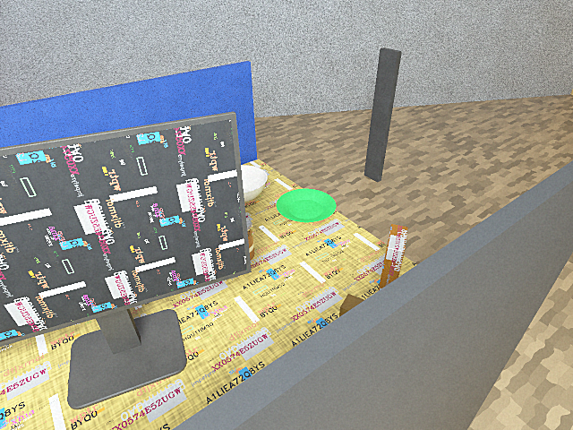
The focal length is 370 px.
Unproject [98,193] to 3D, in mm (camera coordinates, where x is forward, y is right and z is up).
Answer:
(546, -280, 33)

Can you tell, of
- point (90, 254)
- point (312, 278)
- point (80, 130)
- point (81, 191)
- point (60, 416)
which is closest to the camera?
point (81, 191)

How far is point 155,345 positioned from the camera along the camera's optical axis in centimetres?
76.6

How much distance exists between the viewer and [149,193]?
1.897ft

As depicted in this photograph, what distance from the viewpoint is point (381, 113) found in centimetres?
227.3

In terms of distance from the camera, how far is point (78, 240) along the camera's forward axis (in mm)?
574

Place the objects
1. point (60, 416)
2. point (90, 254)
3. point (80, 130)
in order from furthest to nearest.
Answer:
point (80, 130)
point (60, 416)
point (90, 254)

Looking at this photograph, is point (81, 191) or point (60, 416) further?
point (60, 416)

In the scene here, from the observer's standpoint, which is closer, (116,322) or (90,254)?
(90,254)

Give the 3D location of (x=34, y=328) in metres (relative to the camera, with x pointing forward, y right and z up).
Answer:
(0.630, -0.435, -0.196)

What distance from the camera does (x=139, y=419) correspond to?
0.65m

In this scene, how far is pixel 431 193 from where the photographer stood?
2400 mm

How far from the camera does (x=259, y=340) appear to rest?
0.78 meters

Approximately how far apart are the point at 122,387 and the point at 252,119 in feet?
3.30

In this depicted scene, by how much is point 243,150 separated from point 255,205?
0.34 metres

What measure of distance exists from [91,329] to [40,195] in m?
0.42

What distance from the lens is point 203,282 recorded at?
2.379 ft

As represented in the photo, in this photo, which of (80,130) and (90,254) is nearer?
(90,254)

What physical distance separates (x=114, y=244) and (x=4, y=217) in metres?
0.15

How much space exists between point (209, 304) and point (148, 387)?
0.22 m

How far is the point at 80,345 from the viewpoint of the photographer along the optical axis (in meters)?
0.77

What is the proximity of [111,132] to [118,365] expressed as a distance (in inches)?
18.90

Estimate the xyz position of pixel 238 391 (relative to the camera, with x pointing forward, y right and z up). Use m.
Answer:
(0.213, -0.028, -0.103)
